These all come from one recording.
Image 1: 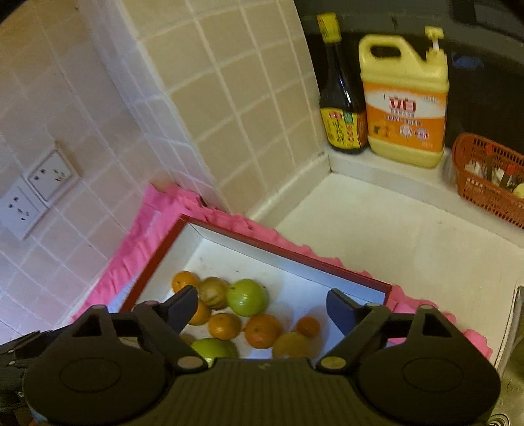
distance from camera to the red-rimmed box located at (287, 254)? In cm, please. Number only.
26.9

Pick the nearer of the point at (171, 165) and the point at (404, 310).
point at (404, 310)

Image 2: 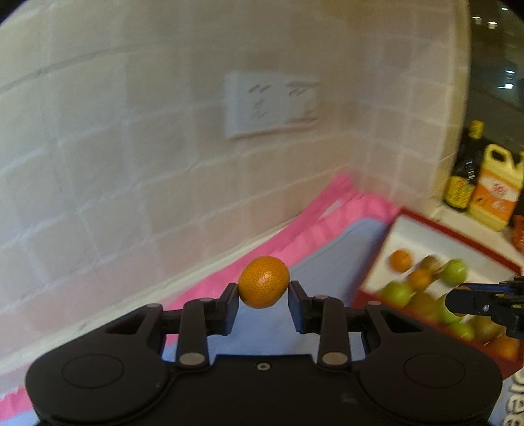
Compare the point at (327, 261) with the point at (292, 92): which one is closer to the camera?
point at (292, 92)

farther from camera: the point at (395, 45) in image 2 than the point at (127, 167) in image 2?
Yes.

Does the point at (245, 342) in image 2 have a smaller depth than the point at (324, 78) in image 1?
Yes.

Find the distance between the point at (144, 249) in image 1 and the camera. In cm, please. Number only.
44.2

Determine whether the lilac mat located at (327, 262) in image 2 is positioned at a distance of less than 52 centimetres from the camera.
Yes.

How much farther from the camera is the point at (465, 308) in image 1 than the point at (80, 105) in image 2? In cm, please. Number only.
7.4

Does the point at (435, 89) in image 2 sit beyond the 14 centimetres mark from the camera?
Yes.

